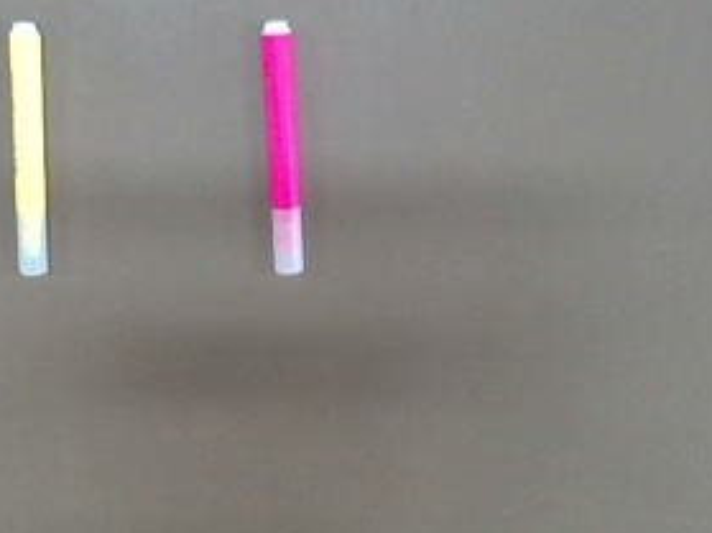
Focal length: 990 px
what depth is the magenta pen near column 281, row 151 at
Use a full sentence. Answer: In this image, the depth of the magenta pen near column 281, row 151 is roughly 51.9 cm.
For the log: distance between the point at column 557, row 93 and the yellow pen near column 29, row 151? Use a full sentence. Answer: The real-world distance between the point at column 557, row 93 and the yellow pen near column 29, row 151 is approximately 27.9 cm.
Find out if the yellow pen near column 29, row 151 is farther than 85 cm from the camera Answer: Nope.
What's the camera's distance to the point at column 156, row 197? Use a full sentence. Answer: The point at column 156, row 197 lies at roughly 52.1 cm from the camera.
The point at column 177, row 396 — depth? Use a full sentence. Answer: The distance between the camera and the point at column 177, row 396 comes out to 54.8 cm.
